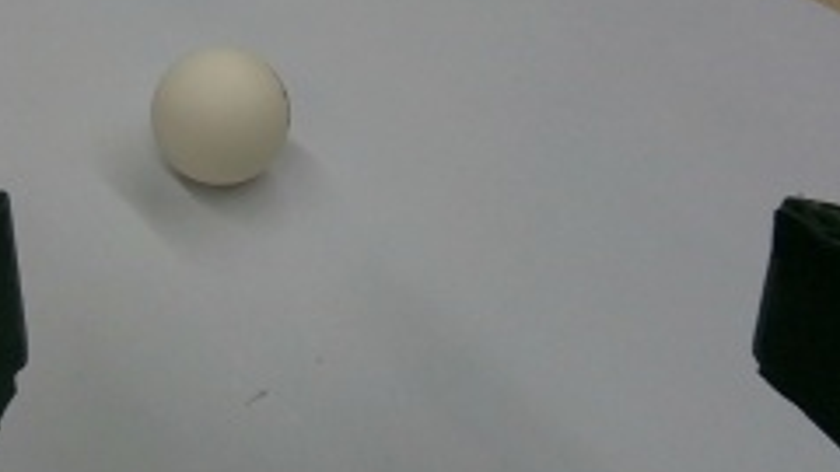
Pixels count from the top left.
Operator: Say the depth of the ball at (222, 117). I need it in cm. Digits only.
Robot: 20.4
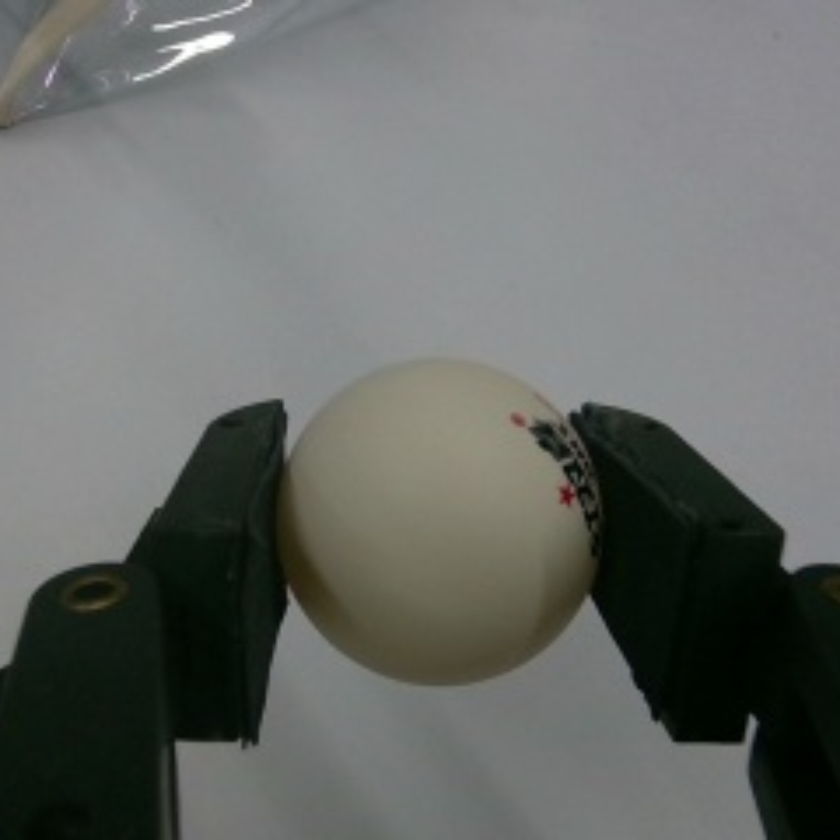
Operator: Say the depth of the white ping-pong ball at (435, 523). I need it in cm. Digits only.
Robot: 7.3
